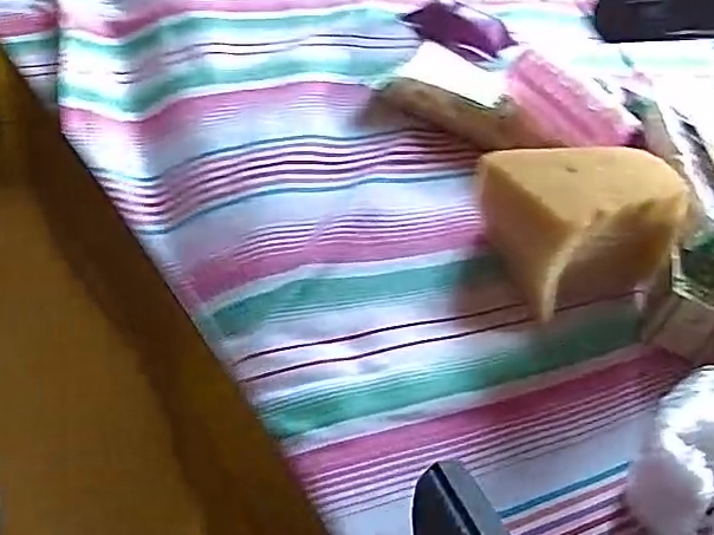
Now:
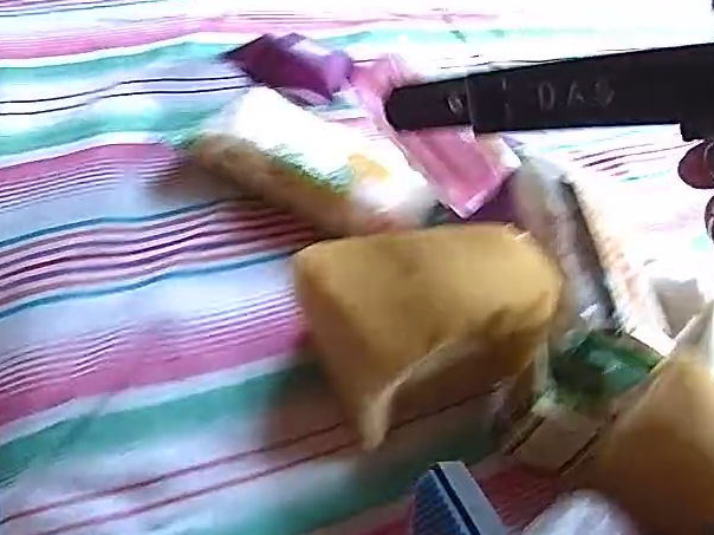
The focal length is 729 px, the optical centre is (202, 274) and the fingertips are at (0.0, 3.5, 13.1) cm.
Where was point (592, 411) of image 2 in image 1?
out of view
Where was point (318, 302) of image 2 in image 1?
[499, 197]
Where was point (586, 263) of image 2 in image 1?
[709, 182]
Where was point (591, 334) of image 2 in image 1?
out of view
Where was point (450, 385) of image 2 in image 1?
[602, 276]
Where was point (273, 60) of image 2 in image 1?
[444, 22]
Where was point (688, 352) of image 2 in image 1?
out of view
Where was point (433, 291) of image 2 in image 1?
[592, 185]
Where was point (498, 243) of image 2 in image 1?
[640, 158]
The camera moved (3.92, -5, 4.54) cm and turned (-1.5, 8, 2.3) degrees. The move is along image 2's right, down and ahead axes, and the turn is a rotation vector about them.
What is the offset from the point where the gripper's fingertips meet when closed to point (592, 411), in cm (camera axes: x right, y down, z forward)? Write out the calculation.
Match in image 1: out of view, so can't triangulate
Depth ≈ 21.8 cm
Right of the camera ≈ 13.2 cm
Down from the camera ≈ 4.6 cm
From the fingertips = (right, down, depth) − fingertips = (13.2, 4.6, 21.8) − (0.0, 3.5, 13.1) = (13.2, 1.1, 8.7) cm
If I closed now, would that point be between the fingertips? no
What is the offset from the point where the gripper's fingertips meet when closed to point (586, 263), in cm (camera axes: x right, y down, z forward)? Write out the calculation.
Match in image 1: (709, 182)
Lens distortion: too large to triangulate
Depth ≈ 23.5 cm
Right of the camera ≈ 13.8 cm
Down from the camera ≈ -0.4 cm
From the fingertips = (right, down, depth) − fingertips = (13.8, -0.4, 23.5) − (0.0, 3.5, 13.1) = (13.8, -3.9, 10.4) cm
If I closed now, would that point be between the fingertips? no
